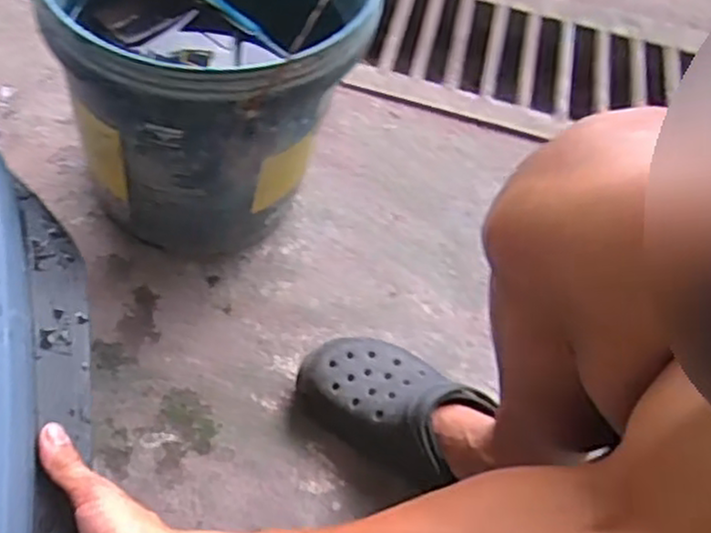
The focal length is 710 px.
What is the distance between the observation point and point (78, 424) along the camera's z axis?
0.501 m

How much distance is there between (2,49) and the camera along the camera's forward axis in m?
0.907

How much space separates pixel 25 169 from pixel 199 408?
368mm

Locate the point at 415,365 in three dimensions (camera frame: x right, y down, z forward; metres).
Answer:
(0.052, 0.099, 0.762)

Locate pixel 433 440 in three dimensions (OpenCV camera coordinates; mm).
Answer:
(63, 158, 696)

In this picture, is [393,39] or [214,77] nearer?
[214,77]

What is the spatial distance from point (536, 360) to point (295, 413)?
0.363 metres

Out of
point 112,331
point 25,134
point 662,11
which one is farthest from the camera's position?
point 662,11

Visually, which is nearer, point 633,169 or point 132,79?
point 633,169

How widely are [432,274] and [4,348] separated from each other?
526 millimetres

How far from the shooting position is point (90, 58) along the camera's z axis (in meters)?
0.526

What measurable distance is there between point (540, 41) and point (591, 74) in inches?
3.52

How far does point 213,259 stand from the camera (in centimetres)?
80.4

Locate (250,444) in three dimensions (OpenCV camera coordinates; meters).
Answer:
(-0.110, 0.177, 0.717)

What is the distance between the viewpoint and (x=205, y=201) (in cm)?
69.0

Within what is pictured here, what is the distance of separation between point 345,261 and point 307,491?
267mm

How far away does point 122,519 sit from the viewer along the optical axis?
43.2cm

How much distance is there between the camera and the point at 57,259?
553 millimetres

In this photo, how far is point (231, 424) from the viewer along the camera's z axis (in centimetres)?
72.2

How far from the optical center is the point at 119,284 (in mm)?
765

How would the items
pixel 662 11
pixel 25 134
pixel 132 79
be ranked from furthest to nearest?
pixel 662 11 → pixel 25 134 → pixel 132 79

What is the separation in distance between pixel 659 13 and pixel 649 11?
1.8 cm

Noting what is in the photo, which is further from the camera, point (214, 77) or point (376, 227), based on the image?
point (376, 227)
